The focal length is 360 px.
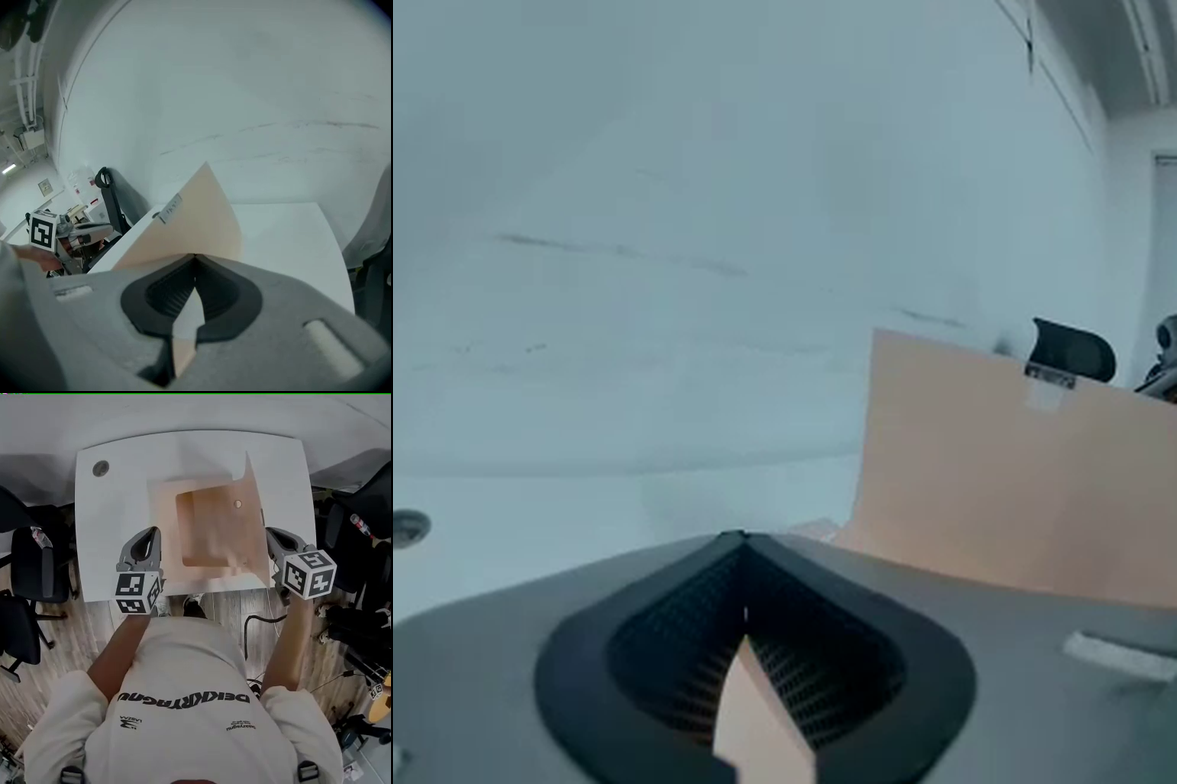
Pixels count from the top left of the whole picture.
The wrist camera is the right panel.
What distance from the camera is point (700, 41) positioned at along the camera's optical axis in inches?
14.35

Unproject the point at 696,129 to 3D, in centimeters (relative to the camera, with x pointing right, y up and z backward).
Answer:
(-11.7, 36.3, -41.0)

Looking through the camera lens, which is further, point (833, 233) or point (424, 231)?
point (833, 233)

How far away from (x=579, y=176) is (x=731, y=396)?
0.39 m

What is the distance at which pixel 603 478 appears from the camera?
1.535 ft

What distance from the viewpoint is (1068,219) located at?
1.29 m

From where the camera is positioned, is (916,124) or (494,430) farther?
(916,124)

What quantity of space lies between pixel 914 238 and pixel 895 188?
11.8cm

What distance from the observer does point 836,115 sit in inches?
20.62

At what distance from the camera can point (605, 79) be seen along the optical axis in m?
0.32

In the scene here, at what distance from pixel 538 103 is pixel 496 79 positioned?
0.06 m

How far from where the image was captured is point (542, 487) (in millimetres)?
401

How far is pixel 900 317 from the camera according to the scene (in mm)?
756

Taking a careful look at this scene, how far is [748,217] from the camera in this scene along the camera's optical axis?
1.626 feet

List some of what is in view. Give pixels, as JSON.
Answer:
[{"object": "folder", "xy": [769, 770]}]

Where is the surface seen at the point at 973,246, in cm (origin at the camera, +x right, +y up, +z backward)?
(51.0, 37.9, -86.0)

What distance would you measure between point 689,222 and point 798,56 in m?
0.36

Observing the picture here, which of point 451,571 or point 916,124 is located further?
point 916,124
